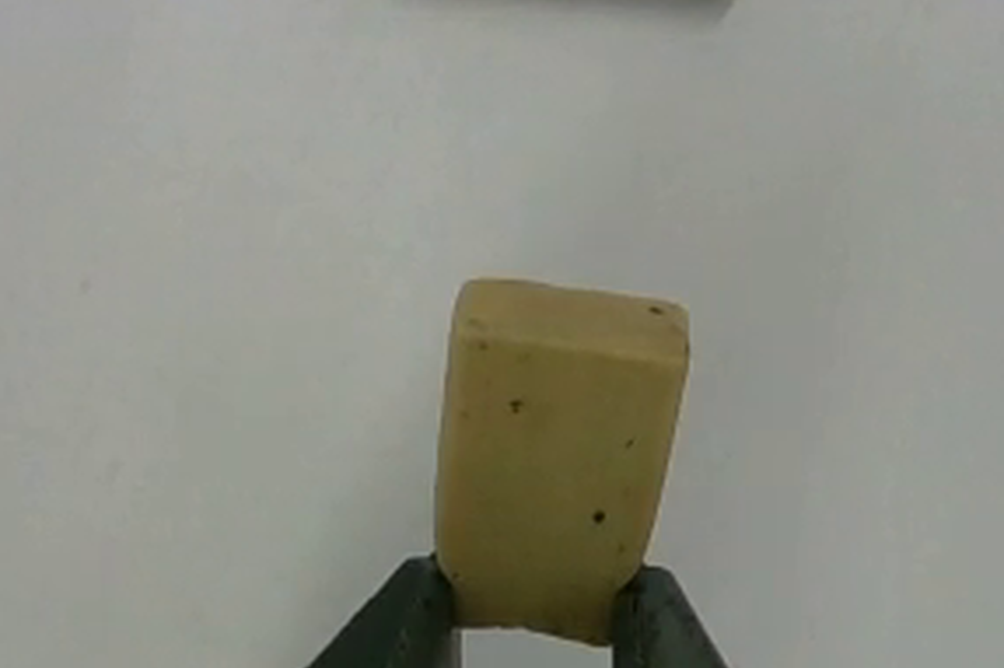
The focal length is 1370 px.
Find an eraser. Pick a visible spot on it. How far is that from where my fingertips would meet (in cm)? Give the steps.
Where the fingertips would meet: pixel (532, 600), depth ≈ 14.9 cm
Eraser: pixel (564, 379), depth ≈ 12.4 cm
Forward = object depth − fingertip depth = 12.4 − 14.9 = -2.5 cm
Right of the fingertips ≈ 0.4 cm
Down from the fingertips ≈ -2.3 cm
Total distance = √(forward² + right² + down²) = √((-2.5)² + 0.4² + (-2.3)²) = 3.4 cm
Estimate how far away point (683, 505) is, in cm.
23.7
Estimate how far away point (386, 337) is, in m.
0.237
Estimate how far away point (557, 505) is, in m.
0.130
